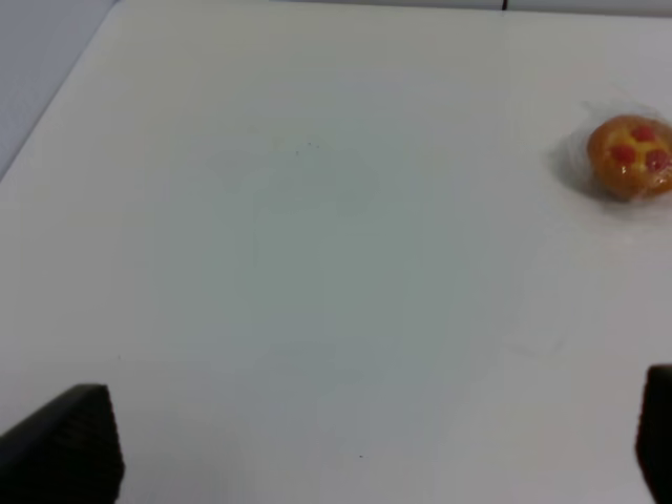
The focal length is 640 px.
The actual distance between point <453, 317> and point <243, 381> is close to 5.1 in.
From where the picture was taken, point <205, 344> is about 14.9 in away.
The distance separating point <277, 464> and point <561, 459> is roughly 5.7 in.
Depth comparison of point <453, 317> and point <590, 38>: the farther is point <590, 38>.
A string stretched from point <590, 38> to point <205, 344> would measure 17.4 in.
The depth of point <277, 464> is 13.0 in.
Point <561, 459> lies at roughly 13.0 in from the camera.
The depth of point <248, 339> is 15.0 in.
